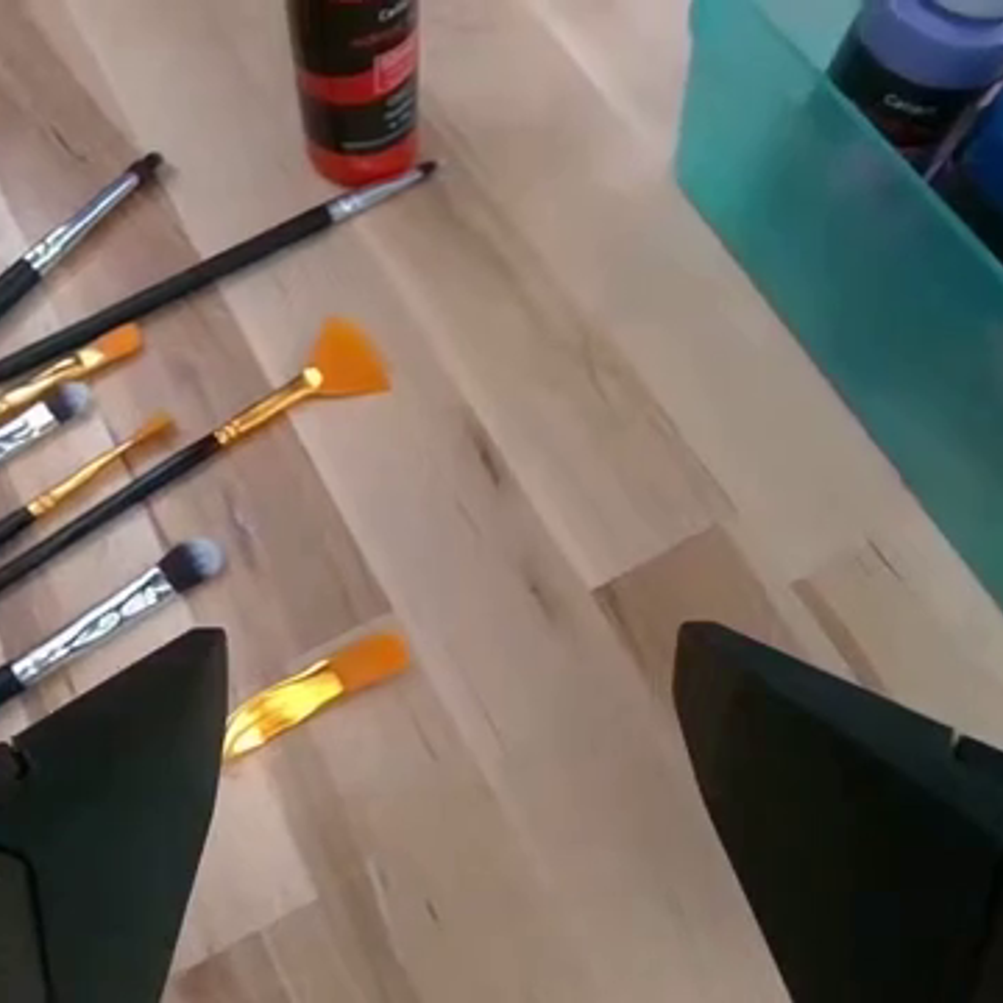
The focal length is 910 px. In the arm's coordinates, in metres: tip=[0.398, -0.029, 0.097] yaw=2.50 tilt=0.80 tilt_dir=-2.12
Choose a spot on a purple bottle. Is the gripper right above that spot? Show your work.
Purple bottle: at (926, 54)
Where the gripper would land: (471, 777)
Gap right in the image ~ 0.099 m
Gap up in the image ~ 0.135 m
Image right, in the arm's axes = (cos(yaw), sin(yaw)) = (cos(2.50), sin(2.50)) = (-0.801, 0.598)
Image up, in the arm's axes = (-sin(yaw), cos(yaw)) = (-0.598, -0.801)
Move = gap right * image right + gap up * image up = 0.099 * (-0.801, 0.598) + 0.135 * (-0.598, -0.801) = (-0.160, -0.049) m
New position = tip + move = (0.398, -0.029) + (-0.160, -0.049) = (0.238, -0.078) m
Length of the move = sqrt((-0.160)**2 + (-0.049)**2) = 0.167 m
Lined up (within 0.02 m)? 0.167 >= 0.02, so no
